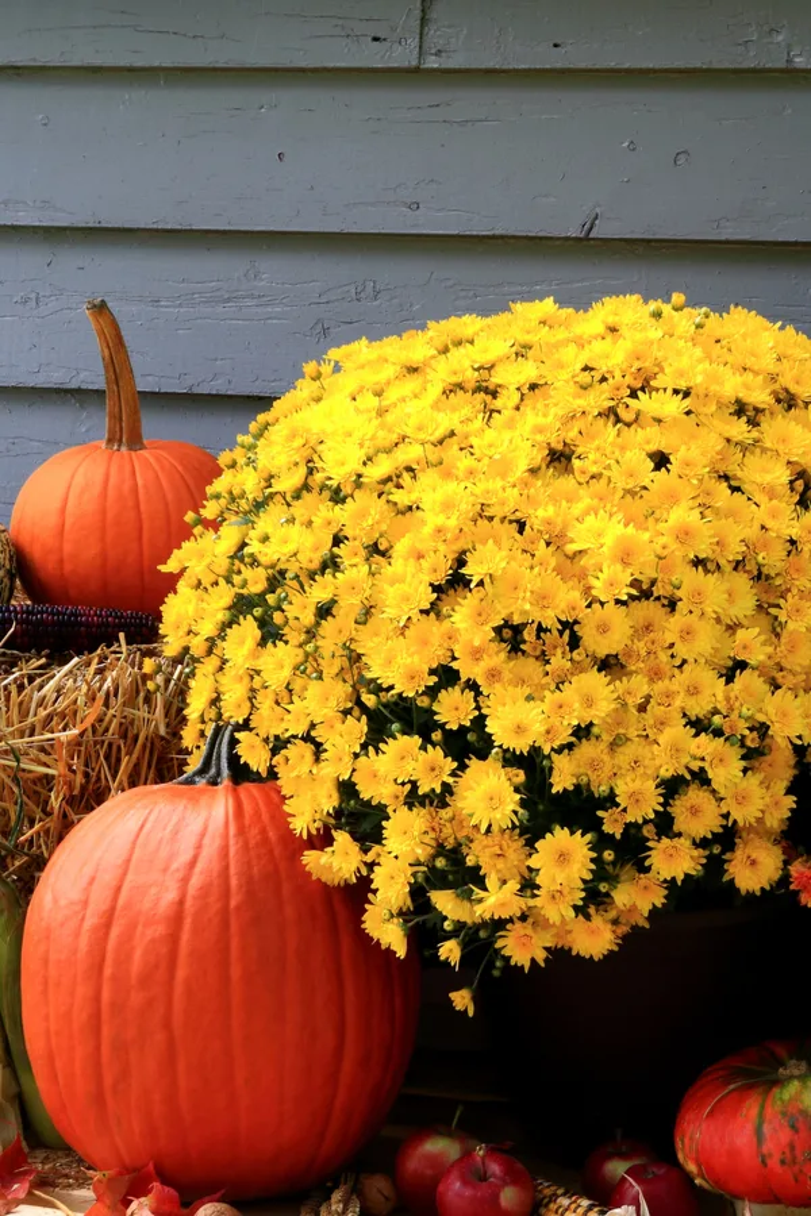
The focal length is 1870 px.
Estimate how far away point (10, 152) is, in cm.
197.5
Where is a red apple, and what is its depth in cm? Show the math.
Location: (611, 1166)
Opposite edges: (583, 1192), (642, 1141)
Size in pixels = √((642 - 583)² + (1192 - 1141)²) = 78 px
True size ≈ 5.8 cm
Depth = focal length · true size / size in pixels = 1870 · 5.8 / 78 = 139.1 cm
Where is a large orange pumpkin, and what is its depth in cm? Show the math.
Location: (208, 992)
Opposite edges: (111, 801), (310, 1182)
Size in pixels = √((310 - 111)² + (1182 - 801)²) = 430 px
True size ≈ 31.9 cm
Depth = focal length · true size / size in pixels = 1870 · 31.9 / 430 = 138.7 cm
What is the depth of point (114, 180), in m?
1.96
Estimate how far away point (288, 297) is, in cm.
196.0
